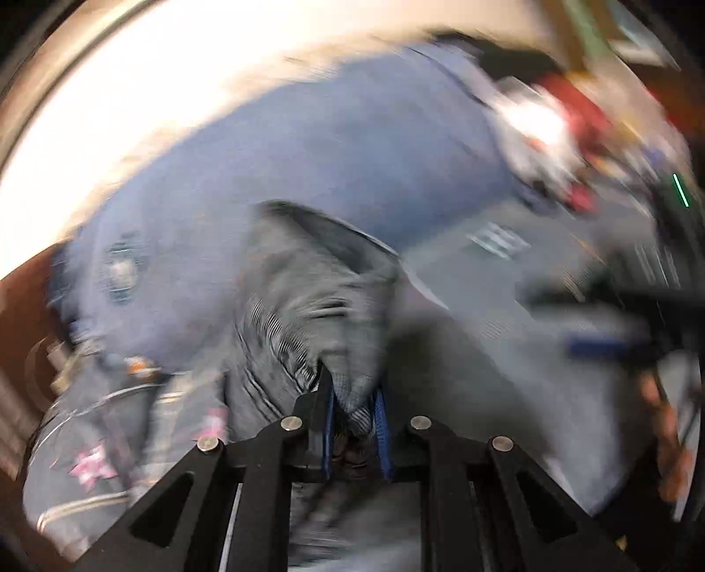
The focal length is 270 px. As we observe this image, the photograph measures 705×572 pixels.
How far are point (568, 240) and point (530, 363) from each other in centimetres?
21.4

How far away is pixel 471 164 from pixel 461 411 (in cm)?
54.6

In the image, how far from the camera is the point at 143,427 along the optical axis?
0.364 m

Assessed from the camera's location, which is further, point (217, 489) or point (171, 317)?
point (171, 317)

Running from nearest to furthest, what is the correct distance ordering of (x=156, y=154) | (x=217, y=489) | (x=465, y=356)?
(x=217, y=489) < (x=465, y=356) < (x=156, y=154)

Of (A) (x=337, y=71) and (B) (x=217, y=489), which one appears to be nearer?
(B) (x=217, y=489)

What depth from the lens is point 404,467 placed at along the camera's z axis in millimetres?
62

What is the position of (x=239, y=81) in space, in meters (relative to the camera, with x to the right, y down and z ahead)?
(-0.257, -0.505, 0.425)

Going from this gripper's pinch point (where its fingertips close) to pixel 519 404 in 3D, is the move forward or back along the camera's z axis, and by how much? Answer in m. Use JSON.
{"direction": "forward", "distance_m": 0.048}

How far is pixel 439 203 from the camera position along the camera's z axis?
529mm

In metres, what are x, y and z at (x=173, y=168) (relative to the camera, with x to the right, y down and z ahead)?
(-0.385, -0.288, 0.441)

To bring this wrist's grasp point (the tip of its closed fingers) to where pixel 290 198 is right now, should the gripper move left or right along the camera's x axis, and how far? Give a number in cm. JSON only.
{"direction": "left", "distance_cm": 11.6}

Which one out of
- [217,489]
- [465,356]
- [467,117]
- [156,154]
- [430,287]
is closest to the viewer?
[217,489]

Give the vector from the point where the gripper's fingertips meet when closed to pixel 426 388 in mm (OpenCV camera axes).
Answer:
(67, 42, 92)

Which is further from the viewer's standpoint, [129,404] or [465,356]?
[129,404]

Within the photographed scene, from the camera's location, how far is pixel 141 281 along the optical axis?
464 millimetres

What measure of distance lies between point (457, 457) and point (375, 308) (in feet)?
0.262

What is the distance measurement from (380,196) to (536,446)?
1.606 ft

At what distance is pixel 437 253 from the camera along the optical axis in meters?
0.403

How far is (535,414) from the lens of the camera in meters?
0.166

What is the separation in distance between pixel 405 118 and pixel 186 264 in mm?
558

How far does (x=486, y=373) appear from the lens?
21.2 cm

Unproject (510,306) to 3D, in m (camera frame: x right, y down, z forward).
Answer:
(0.173, 0.006, 0.258)

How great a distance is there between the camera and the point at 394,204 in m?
0.516

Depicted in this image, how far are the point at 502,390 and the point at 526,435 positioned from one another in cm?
4.7

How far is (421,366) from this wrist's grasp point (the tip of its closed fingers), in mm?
135

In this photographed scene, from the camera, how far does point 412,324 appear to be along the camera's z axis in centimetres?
29.9
